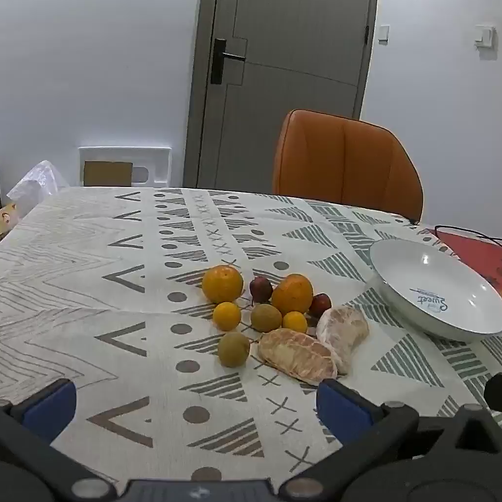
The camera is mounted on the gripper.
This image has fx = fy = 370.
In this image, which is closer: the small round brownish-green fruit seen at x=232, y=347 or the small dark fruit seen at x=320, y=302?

It looks like the small round brownish-green fruit is nearer.

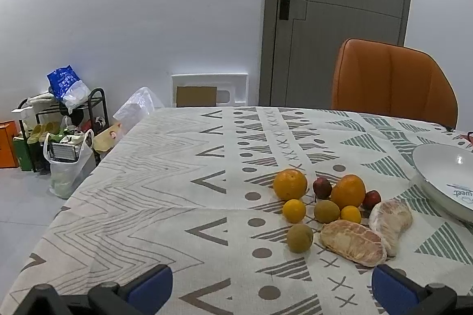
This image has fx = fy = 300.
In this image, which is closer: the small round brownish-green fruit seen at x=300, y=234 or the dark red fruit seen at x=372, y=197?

It looks like the small round brownish-green fruit is nearer.

